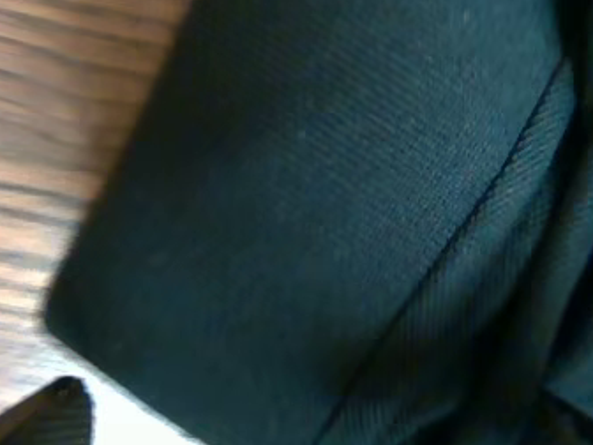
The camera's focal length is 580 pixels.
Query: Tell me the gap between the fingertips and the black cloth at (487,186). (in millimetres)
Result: Approximately 49 millimetres
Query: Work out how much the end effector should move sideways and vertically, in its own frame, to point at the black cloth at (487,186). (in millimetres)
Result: Right: 31 millimetres and up: 32 millimetres
